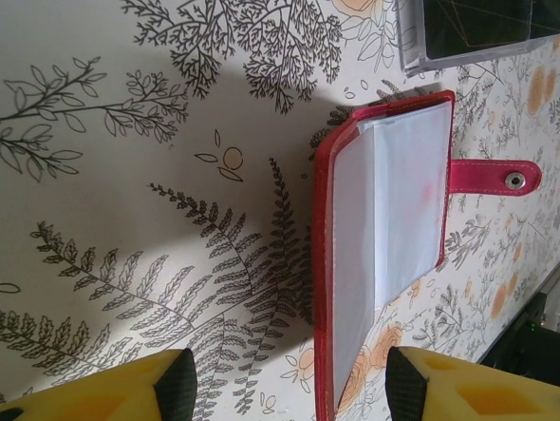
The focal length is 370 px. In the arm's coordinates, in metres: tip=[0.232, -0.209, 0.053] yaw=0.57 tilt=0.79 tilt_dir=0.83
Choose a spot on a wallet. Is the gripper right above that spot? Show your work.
Wallet: pixel (387, 175)
Going straight down, the gripper lands at: (203, 310)
Gap right in the picture ~ 0.089 m
Gap up in the picture ~ 0.037 m
Picture right, in the arm's axes = (cos(yaw), sin(yaw)) = (cos(0.57), sin(0.57)) = (0.842, 0.540)
Picture up, in the arm's axes = (-sin(yaw), cos(yaw)) = (-0.540, 0.842)
Move = gap right * picture right + gap up * picture up = 0.089 * (0.842, 0.540) + 0.037 * (-0.540, 0.842) = (0.055, 0.079) m
New position = tip + move = (0.232, -0.209) + (0.055, 0.079) = (0.287, -0.130) m
Distance to move = sqrt(0.055**2 + 0.079**2) = 0.096 m
Lined up (within 0.02 m)? 0.096 >= 0.02, so no
